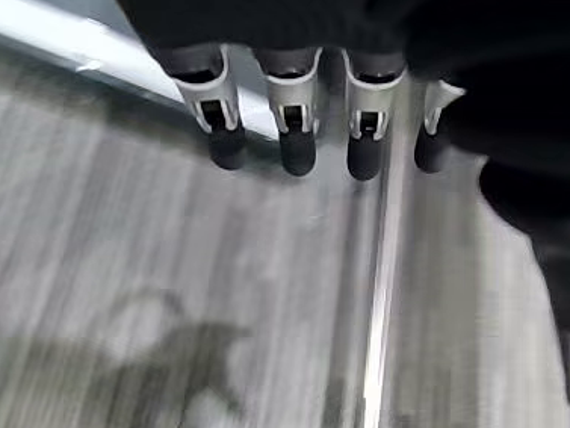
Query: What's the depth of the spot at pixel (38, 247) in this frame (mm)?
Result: approx. 573 mm
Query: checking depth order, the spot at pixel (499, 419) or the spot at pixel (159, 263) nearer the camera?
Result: the spot at pixel (159, 263)
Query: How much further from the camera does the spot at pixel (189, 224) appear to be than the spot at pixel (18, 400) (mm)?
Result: approx. 110 mm
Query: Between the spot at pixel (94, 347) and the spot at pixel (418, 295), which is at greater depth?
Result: the spot at pixel (418, 295)
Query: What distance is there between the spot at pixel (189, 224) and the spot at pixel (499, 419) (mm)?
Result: approx. 593 mm
